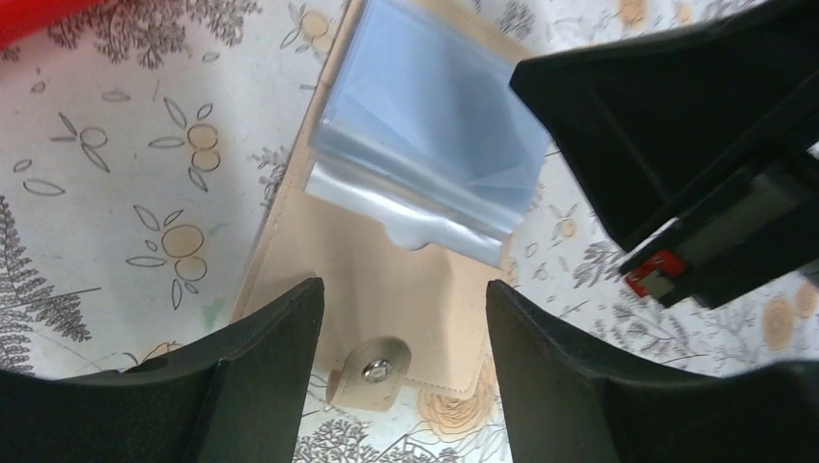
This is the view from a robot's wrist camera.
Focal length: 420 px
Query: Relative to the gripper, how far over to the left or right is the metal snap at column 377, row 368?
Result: left by 12 millimeters
